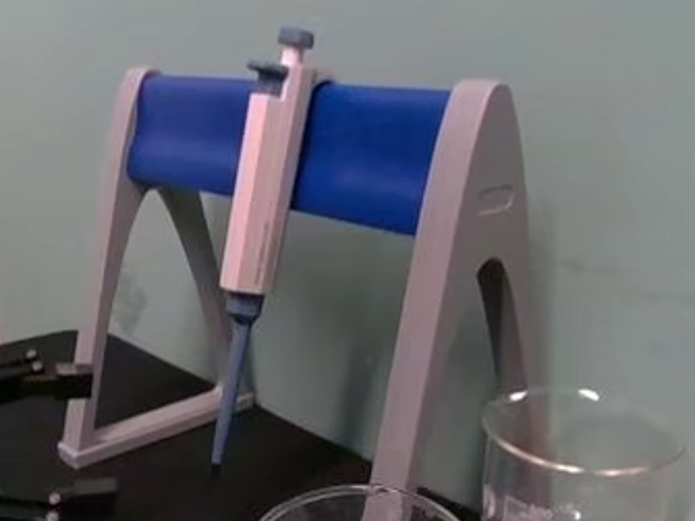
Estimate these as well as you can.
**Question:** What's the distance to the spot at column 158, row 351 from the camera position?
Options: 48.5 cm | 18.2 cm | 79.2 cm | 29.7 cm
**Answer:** 79.2 cm

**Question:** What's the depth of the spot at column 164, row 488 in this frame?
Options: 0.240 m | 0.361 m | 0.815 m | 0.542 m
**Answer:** 0.542 m

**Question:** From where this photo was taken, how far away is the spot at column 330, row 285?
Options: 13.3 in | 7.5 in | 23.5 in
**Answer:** 23.5 in

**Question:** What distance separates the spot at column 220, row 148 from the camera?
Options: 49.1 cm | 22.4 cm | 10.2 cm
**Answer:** 49.1 cm

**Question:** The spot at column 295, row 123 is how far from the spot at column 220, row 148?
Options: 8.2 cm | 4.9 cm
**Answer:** 8.2 cm

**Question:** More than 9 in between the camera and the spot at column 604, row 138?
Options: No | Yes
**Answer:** Yes

